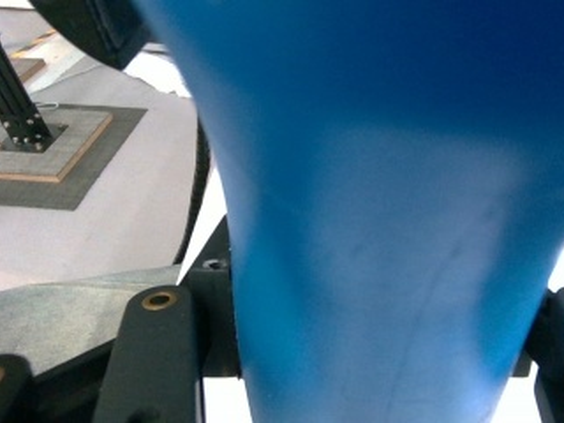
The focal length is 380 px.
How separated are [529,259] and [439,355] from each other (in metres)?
0.022

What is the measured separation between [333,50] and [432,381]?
2.34 inches

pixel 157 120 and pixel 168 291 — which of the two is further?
pixel 157 120

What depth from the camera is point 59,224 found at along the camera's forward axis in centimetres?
127.0

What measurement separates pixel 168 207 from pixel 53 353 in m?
0.999

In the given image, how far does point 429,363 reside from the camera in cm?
6.4

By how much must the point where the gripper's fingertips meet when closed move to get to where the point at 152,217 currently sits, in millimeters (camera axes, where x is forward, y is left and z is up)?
(1167, 433, -14)

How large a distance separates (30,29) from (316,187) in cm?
312.0

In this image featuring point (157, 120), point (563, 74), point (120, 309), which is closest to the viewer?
point (563, 74)

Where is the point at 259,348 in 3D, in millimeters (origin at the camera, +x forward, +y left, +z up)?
(74, 4, -26)

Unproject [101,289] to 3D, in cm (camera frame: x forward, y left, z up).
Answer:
(38.3, 17.2, -7.5)

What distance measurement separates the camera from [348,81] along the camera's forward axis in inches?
1.55

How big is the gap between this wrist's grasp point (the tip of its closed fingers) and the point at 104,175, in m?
1.484

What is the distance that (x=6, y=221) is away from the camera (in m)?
1.293

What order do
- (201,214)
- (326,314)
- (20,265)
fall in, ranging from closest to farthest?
(326,314) → (201,214) → (20,265)

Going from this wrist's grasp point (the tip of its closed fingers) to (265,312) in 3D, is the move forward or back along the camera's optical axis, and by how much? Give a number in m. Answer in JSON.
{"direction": "back", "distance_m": 0.044}

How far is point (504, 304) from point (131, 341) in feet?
0.199

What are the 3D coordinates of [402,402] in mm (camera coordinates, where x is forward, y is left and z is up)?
(70, -23, -36)

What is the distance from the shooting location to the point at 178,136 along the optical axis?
160.5 cm

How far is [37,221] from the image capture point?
1286 millimetres

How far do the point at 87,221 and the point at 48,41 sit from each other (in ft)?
5.462

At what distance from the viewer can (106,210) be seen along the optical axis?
130.9 centimetres

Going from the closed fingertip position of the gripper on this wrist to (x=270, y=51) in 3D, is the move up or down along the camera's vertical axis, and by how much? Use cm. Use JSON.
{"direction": "up", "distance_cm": 2.3}

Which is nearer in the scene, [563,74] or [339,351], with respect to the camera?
[563,74]

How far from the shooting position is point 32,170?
1.438 meters

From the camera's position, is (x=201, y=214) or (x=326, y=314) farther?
(x=201, y=214)

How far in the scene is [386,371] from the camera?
0.065m
